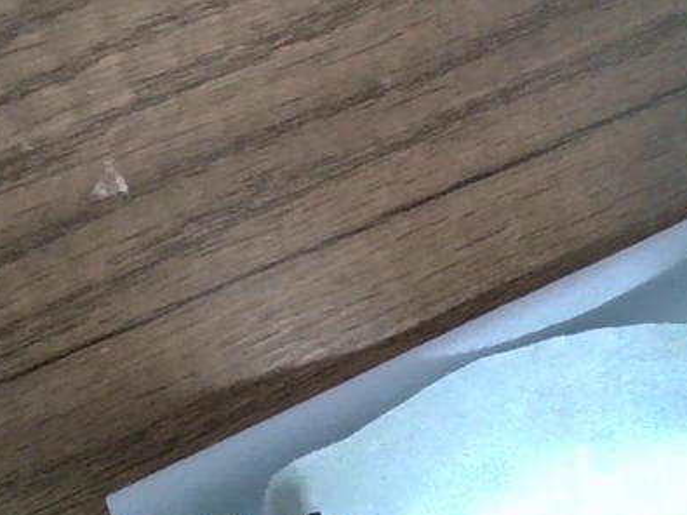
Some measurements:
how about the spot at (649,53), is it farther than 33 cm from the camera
no

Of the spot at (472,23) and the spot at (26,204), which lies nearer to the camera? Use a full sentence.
Measured from the camera, the closer of the spot at (472,23) and the spot at (26,204) is the spot at (26,204).

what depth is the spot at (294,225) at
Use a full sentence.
Relative to the camera, the spot at (294,225) sits at a depth of 11.5 cm.

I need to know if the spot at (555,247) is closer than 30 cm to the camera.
yes

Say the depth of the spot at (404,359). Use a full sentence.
The spot at (404,359) lies at roughly 12.0 cm from the camera.

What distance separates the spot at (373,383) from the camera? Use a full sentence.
The depth of the spot at (373,383) is 11.7 cm.

